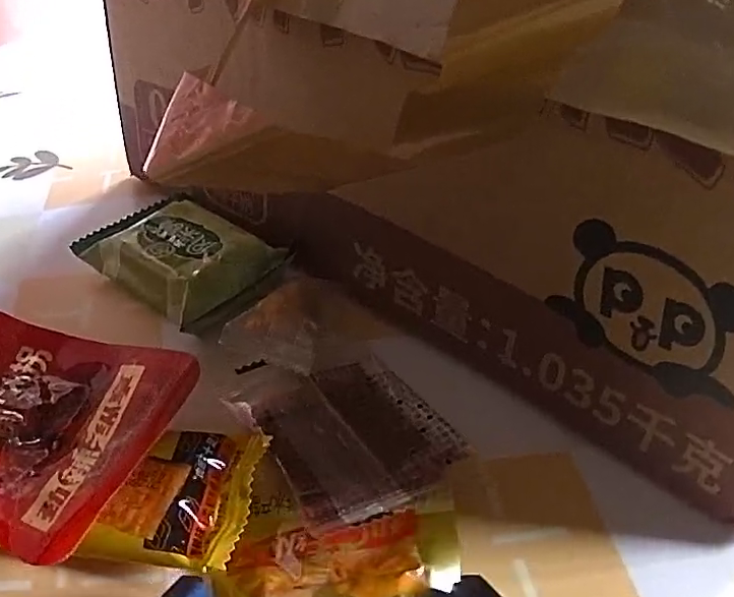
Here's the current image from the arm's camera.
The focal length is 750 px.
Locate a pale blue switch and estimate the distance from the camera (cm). Not visible.
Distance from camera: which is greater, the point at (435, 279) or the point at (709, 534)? point at (435, 279)
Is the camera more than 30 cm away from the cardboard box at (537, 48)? Nope.
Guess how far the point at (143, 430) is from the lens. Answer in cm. 17.7
